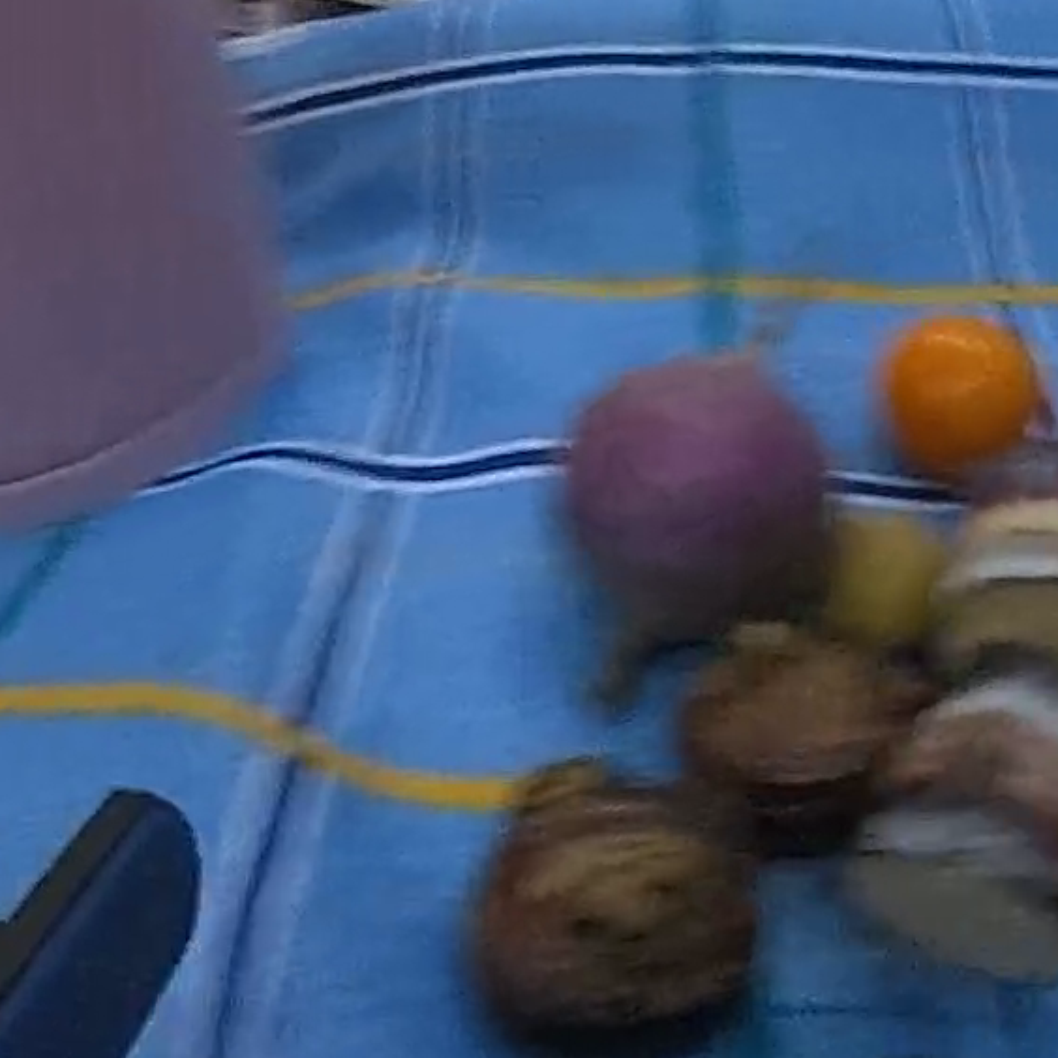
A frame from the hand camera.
Between saying the purple turnip is on the photo's right and saying it is on the photo's left, which is the mistake, the first or the second?
[A] the first
[B] the second
B
Would tapping the purple turnip from the left move it closer to the middle of the image?
[A] yes
[B] no
B
